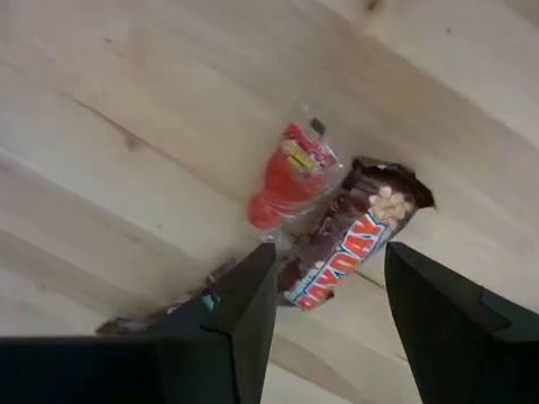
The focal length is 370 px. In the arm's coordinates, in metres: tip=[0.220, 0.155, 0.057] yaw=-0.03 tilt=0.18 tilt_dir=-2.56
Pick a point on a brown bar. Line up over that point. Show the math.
Brown bar: pixel (344, 249)
Going straight down, the gripper lands at: (347, 201)
Error right in the image ≈ 0.001 m
Error up in the image ≈ -0.020 m
Image right, in the arm's axes = (cos(yaw), sin(yaw)) = (cos(-0.03), sin(-0.03)) = (1.000, -0.030)
Image up, in the arm's axes = (-sin(yaw), cos(yaw)) = (0.030, 1.000)
Move = error right * image right + error up * image up = 0.001 * (1.000, -0.030) + (-0.020) * (0.030, 1.000) = (0.000, -0.020) m
New position = tip + move = (0.220, 0.155) + (0.000, -0.020) = (0.220, 0.135) m
Distance to move = sqrt(0.000^2 + (-0.020)^2) = 0.02000 m
Lined up before the move (within 0.02 m)? 0.02000 >= 0.02, so no
